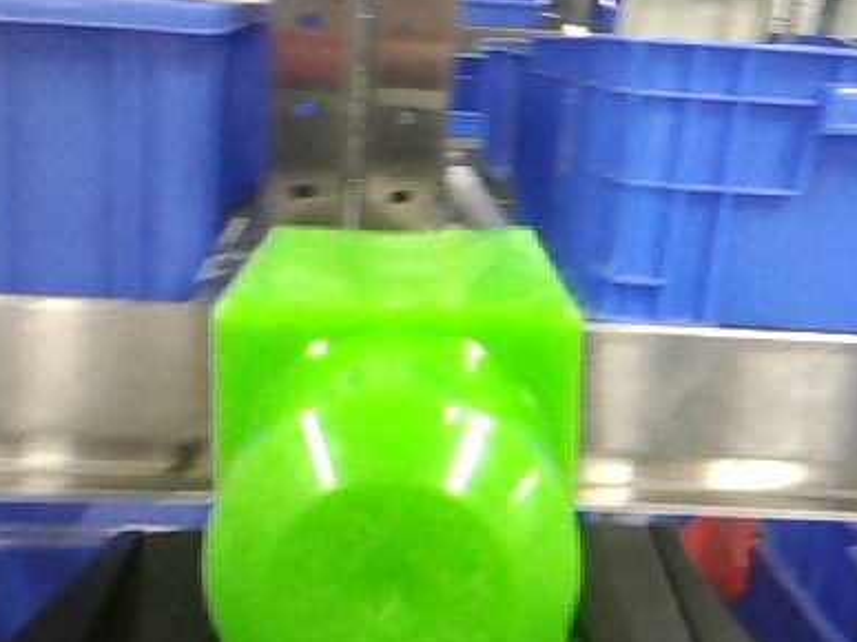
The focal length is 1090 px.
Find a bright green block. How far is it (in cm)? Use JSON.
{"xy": [393, 558], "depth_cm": 8.5}
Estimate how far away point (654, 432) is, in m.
0.59
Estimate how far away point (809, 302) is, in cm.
61.4
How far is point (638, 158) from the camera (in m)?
0.59
